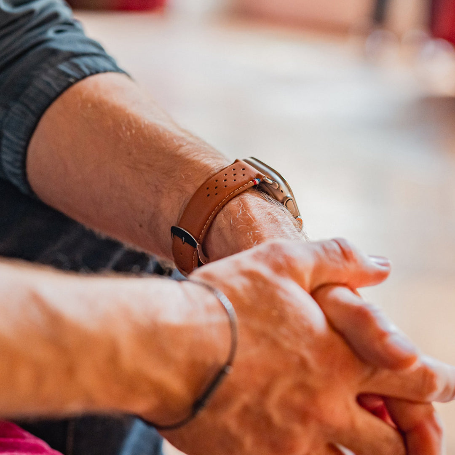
The watch at pixel (x=218, y=200) sits 437 millimeters from the camera.
Of point (x=108, y=293) and point (x=28, y=183), the camera is farther from point (x=28, y=183).
From the lens, the black cord bracelet at pixel (x=222, y=370) is about 333 millimeters away.
In this photo, of point (x=242, y=362) and point (x=77, y=68), the one closer to the camera is point (x=242, y=362).
